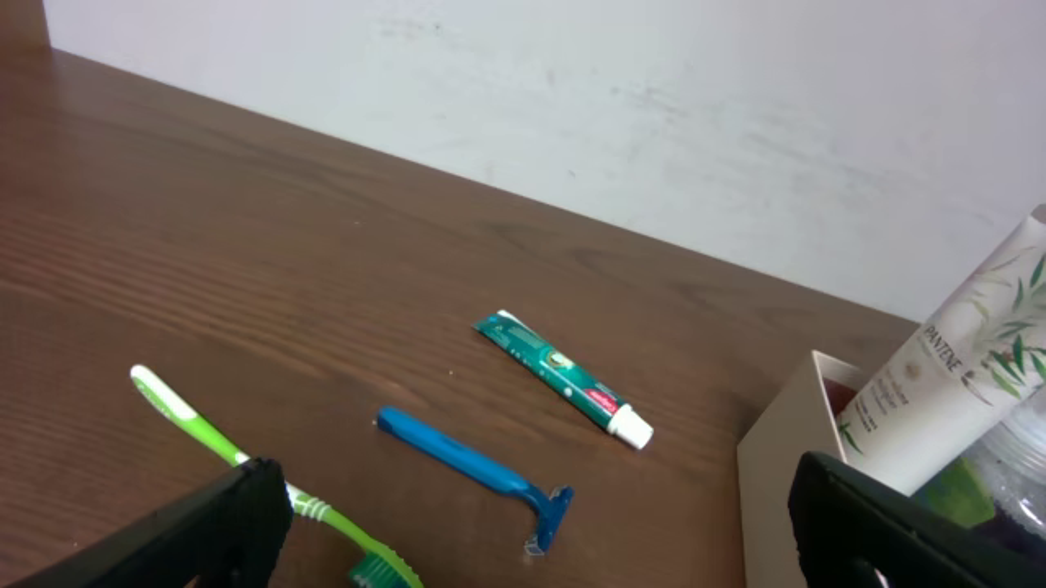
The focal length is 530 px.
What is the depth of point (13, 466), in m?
0.227
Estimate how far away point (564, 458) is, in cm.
32.0
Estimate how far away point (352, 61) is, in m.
0.554
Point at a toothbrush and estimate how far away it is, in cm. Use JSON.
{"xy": [386, 562], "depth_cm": 22.9}
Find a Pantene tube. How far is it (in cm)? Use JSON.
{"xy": [965, 369], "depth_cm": 23.5}
